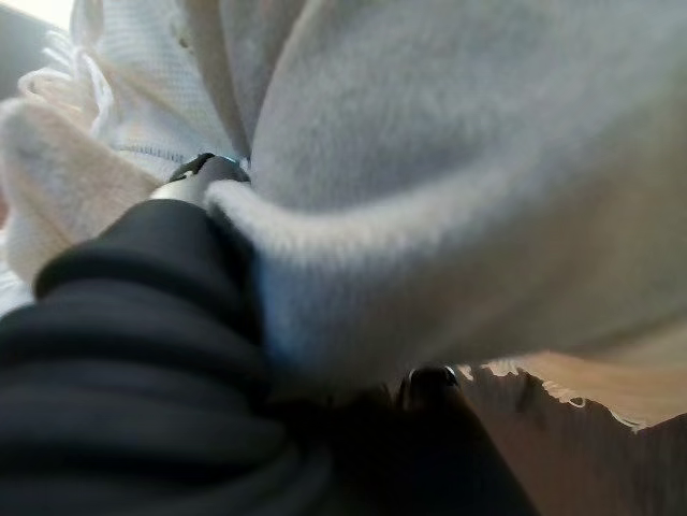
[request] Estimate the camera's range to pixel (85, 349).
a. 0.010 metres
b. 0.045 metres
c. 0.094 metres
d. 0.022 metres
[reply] b
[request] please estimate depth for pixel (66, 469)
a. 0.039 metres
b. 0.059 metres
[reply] a
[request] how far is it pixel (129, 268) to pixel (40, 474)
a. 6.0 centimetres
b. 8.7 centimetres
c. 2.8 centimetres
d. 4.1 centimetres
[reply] c
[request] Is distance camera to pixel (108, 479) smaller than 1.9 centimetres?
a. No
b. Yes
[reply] a
